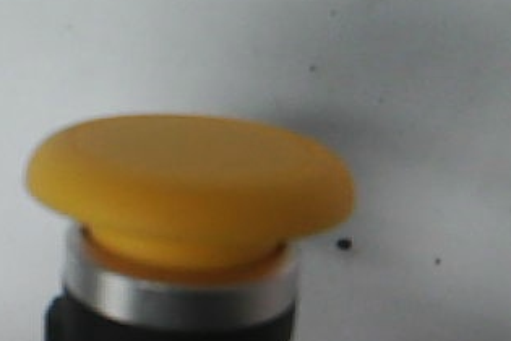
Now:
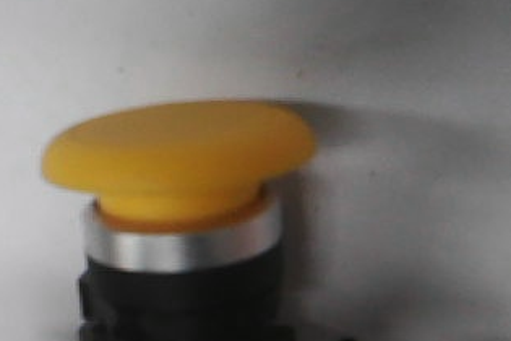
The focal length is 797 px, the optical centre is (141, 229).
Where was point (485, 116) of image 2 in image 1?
[476, 65]
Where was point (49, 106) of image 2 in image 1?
[121, 19]
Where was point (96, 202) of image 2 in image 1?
moved
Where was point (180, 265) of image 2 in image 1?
moved
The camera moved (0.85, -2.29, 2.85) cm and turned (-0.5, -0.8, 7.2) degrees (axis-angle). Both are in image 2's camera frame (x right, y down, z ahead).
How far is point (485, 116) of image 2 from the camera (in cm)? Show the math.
Match in image 1: (476, 65)
Lens distortion: small
Corrected for the turn = (476, 65) rotated by (0.5, 0.8, -7.2) degrees = (466, 15)
Parallax in y = 15 − 116 = -101 px
Pixels from centre = 15 − 229 = -214 px
Depth = (focal length × move down − pixels from centre × move ahead) ÷ parallax = (797 × (-2.29) − (-214) × 2.85) ÷ (-101) = (-1825.13 − (-609.9)) ÷ (-101) = -1215.23 ÷ (-101) = 12.0 cm
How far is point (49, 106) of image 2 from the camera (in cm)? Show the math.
Match in image 1: (121, 19)
Lens distortion: small
Corrected for the turn = (121, 19) rotated by (0.5, 0.8, -7.2) degrees = (105, 15)
Parallax in y = 15 − 106 = -91 px
Pixels from centre = 15 − 229 = -214 px
Depth = (focal length × move down − pixels from centre × move ahead) ÷ parallax = (797 × (-2.29) − (-214) × 2.85) ÷ (-91) = (-1825.13 − (-609.9)) ÷ (-91) = -1215.23 ÷ (-91) = 13.4 cm
